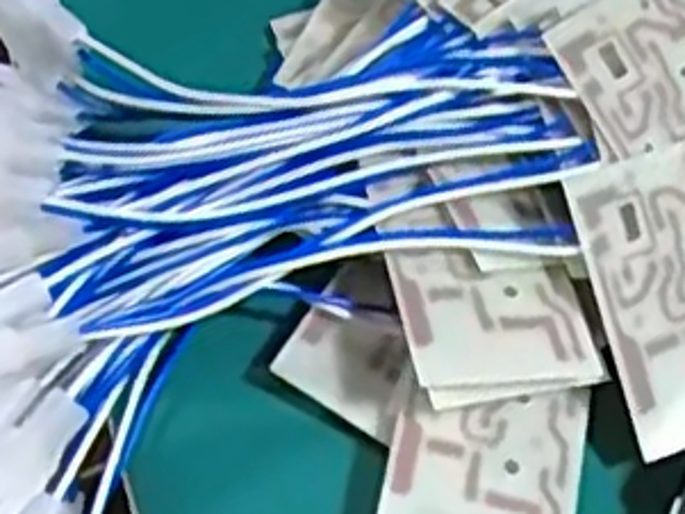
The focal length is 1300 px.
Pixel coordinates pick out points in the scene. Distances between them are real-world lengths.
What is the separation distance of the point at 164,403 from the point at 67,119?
72 millimetres

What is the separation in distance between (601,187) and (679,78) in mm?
34

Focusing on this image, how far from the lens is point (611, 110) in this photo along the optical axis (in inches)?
10.78

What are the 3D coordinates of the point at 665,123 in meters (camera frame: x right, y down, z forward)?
(0.068, -0.028, 0.276)

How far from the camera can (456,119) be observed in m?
0.280

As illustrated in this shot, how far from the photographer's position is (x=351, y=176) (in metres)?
0.282

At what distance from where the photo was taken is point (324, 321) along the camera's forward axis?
283 millimetres

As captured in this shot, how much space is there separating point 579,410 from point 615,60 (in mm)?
75

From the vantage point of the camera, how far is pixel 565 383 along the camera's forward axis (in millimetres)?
266

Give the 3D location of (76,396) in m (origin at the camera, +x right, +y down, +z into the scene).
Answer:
(-0.055, 0.029, 0.272)

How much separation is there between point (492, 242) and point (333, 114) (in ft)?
0.146

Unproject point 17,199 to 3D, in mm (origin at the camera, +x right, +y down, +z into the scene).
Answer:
(-69, -12, 277)

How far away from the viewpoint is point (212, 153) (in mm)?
285

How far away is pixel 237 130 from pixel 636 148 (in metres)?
0.085

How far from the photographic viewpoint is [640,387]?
0.882ft

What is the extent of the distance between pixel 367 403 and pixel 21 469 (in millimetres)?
73

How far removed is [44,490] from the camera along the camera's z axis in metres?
0.273

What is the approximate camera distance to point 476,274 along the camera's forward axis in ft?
0.887
